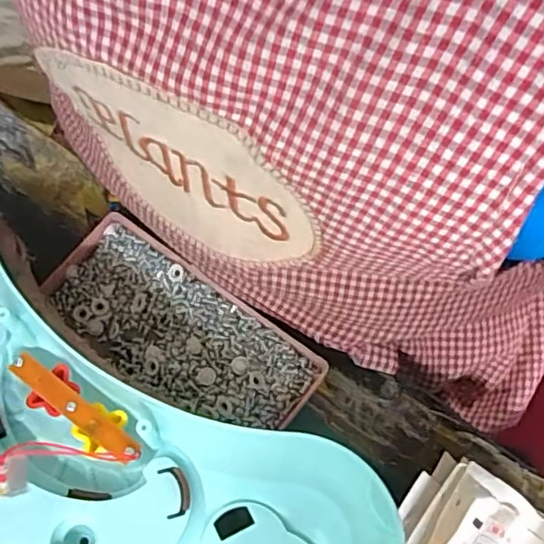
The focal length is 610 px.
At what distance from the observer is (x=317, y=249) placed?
0.242 metres

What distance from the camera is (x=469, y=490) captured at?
29.2cm

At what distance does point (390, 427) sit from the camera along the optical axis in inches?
12.90

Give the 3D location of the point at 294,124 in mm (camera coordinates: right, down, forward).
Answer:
(6, -43, 191)

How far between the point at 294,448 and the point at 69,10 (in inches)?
7.33

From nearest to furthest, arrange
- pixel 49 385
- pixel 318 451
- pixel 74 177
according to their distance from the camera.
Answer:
pixel 318 451, pixel 49 385, pixel 74 177

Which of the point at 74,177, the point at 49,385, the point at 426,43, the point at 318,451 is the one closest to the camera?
the point at 426,43

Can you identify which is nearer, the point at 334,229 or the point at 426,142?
the point at 426,142

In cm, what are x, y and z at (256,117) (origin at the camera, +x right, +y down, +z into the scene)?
(-0.6, -4.7, 19.8)

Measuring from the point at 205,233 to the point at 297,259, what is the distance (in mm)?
45

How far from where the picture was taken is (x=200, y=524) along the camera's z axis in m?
0.260

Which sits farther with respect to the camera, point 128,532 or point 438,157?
point 128,532

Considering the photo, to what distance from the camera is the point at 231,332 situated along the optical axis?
33.4 cm

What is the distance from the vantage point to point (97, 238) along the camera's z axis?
36.2 cm

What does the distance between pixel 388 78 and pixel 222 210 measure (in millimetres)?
106

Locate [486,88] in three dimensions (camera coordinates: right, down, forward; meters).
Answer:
(0.053, -0.044, 0.162)

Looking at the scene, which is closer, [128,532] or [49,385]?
[128,532]

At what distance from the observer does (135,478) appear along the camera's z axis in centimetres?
28.4

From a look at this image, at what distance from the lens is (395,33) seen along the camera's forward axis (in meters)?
0.162

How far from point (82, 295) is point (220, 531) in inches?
6.47

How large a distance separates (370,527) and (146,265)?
0.196 metres

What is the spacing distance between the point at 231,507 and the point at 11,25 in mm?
850

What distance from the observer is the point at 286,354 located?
0.332 m
